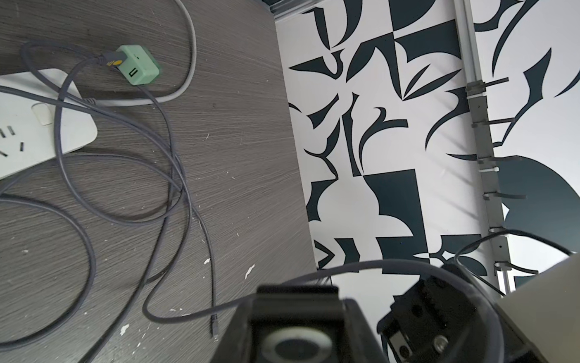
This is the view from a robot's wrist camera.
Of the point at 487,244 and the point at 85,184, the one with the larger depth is the point at 487,244.
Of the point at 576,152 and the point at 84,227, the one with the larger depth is the point at 576,152.
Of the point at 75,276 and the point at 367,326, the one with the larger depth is the point at 75,276.
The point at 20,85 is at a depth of 23.8 cm.
